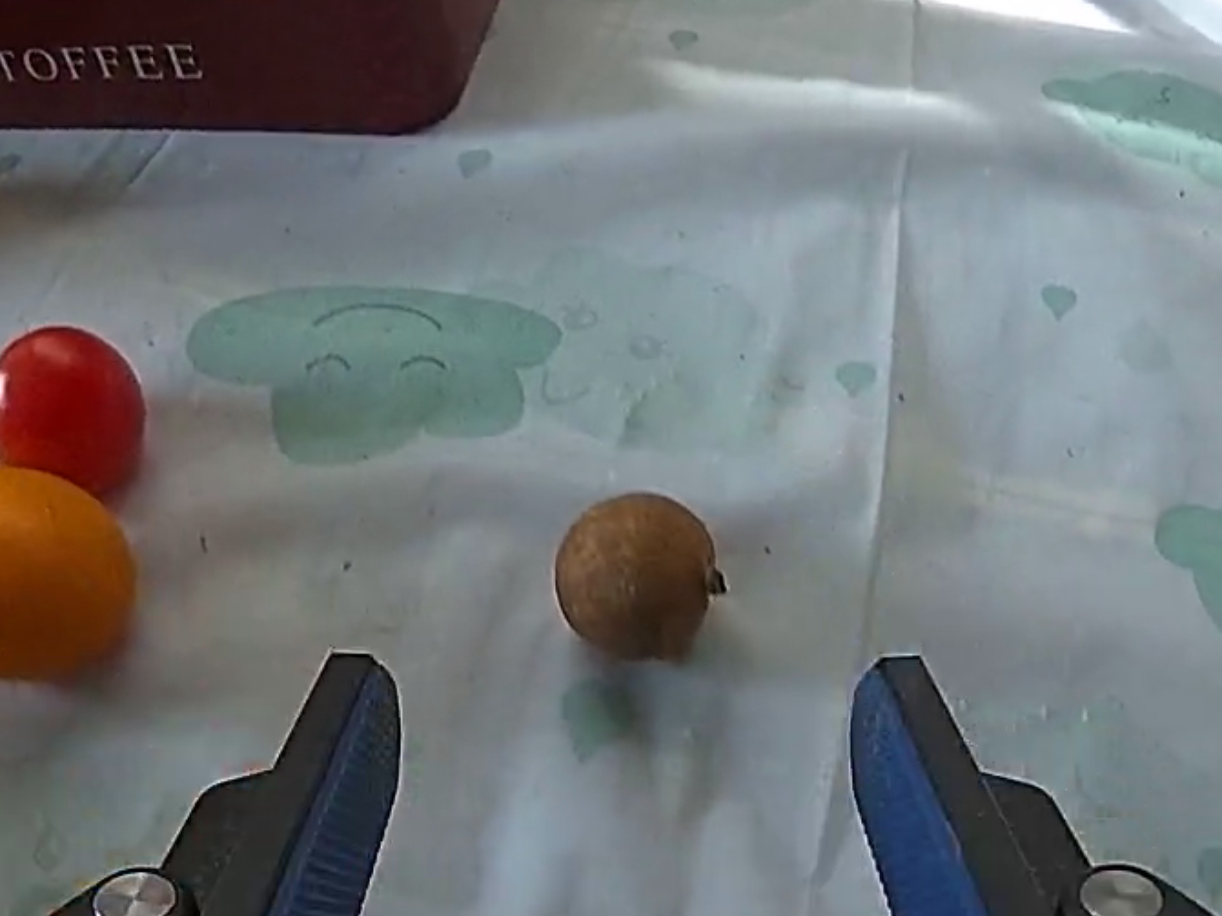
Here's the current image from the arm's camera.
- the small dark round fruit at x=632, y=559_width (m): 0.023
- the large orange at x=15, y=576 → the small dark round fruit at x=632, y=559 length (m): 0.093
